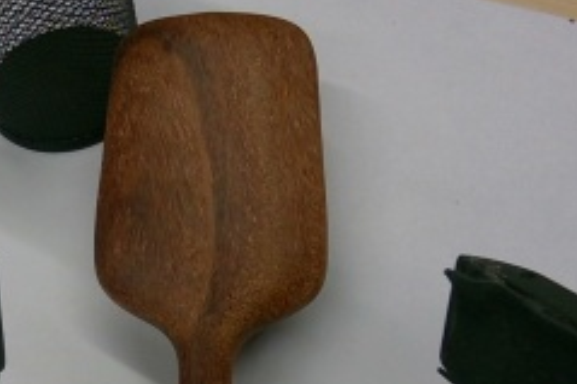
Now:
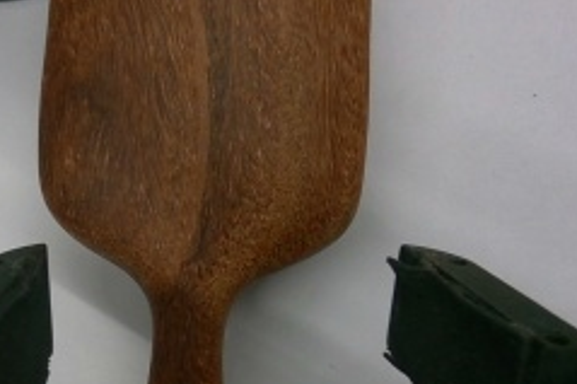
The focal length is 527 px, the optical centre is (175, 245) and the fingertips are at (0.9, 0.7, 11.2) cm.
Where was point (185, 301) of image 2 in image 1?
[202, 344]
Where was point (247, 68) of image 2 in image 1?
[239, 184]
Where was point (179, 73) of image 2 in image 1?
[193, 189]
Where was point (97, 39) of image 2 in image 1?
[137, 170]
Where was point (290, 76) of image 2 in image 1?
[268, 188]
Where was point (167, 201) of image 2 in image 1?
[187, 273]
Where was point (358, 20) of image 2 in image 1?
[312, 152]
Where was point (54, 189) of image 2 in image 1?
[106, 271]
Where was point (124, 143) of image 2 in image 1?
[156, 236]
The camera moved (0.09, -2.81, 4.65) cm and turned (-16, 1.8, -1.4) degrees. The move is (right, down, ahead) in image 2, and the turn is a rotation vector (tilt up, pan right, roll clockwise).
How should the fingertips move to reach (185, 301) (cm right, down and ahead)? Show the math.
Same point in image 1: (202, 344)
Lens distortion: small
With the camera's turn undone = (202, 344) rotated by (16, -1.8, 1.4) degrees = (184, 196)
Disparity in y = 196 − 301 = -105 px
Pixels from centre = 196 − 245 = -49 px
Depth = (focal length × move down − pixels from centre × move ahead) / disparity = (527 × (-2.81) − (-49) × 4.65) / (-105) = (-1480.87 − (-227.85)) / (-105) = -1253.02 / (-105) = 11.9 cm
Right of the camera = (x − centre x) × depth / focal length = (185 − 175) × 11.9 / 527 = 0.2 cm
Down from the camera = (y − centre y) × depth / focal length = (301 − 245) × 11.9 / 527 = 1.3 cm
Offset = (right, down, depth) − fingertips = (0.2, 1.3, 11.9) − (0.9, 0.7, 11.2) = (-0.7, 0.6, 0.7) cm
Between the fingers? yes
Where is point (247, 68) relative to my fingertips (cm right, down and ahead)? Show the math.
Same point in image 1: (239, 184)
Lens distortion: small
With the camera's turn undone = (239, 184) rotated by (16, -1.8, 1.4) degrees = (230, 28)
Disparity in y = 28 − 68 = -40 px
Pixels from centre = 28 − 245 = -217 px
Depth = (focal length × move down − pixels from centre × move ahead) / disparity = (527 × (-2.81) − (-217) × 4.65) / (-40) = (-1480.87 − (-1009.05)) / (-40) = -471.82 / (-40) = 11.8 cm
Right of the camera = (x − centre x) × depth / focal length = (247 − 175) × 11.8 / 527 = 1.6 cm
Down from the camera = (y − centre y) × depth / focal length = (68 − 245) × 11.8 / 527 = -4.0 cm
Offset = (right, down, depth) − fingertips = (1.6, -4.0, 11.8) − (0.9, 0.7, 11.2) = (0.7, -4.7, 0.6) cm
Between the fingers? no
